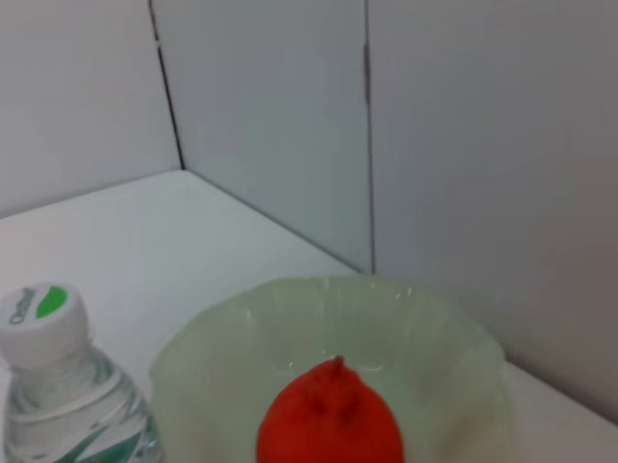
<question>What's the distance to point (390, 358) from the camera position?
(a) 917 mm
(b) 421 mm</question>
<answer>b</answer>
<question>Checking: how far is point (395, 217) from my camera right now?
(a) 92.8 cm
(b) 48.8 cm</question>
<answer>b</answer>
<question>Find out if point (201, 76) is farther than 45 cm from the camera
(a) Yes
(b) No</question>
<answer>a</answer>
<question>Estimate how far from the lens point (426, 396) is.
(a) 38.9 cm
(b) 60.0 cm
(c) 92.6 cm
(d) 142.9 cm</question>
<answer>a</answer>
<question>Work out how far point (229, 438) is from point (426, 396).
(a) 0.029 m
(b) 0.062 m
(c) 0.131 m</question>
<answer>c</answer>
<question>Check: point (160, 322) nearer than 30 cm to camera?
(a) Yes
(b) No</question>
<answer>b</answer>
